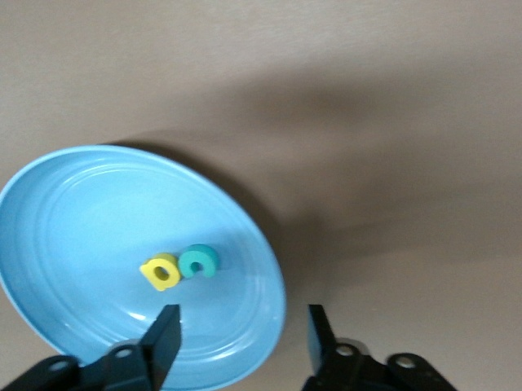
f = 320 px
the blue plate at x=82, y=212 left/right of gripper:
left
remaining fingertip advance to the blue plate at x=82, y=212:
1.9 inches
